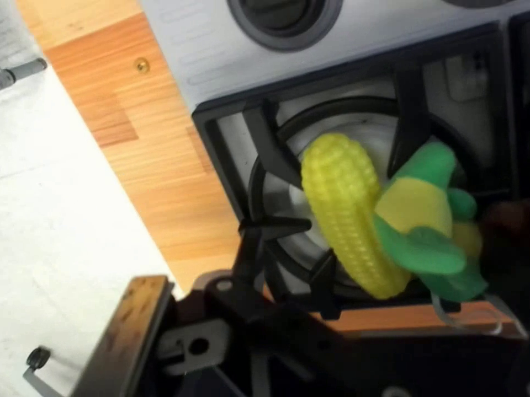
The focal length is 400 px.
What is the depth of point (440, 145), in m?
0.168
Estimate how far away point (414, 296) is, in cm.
22.5
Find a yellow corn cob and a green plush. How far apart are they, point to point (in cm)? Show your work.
Yellow corn cob: at (338, 174), depth ≈ 17.1 cm
Green plush: at (429, 237), depth ≈ 14.1 cm
Offset across the image ≈ 3.8 cm
Depth offset = 17.1 - 14.1 = 3.0 cm
Straight-line distance = sqrt(offset across the image^2 + depth offset^2) = sqrt(3.8^2 + 3.0^2) = 4.8 cm
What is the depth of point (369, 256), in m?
0.189
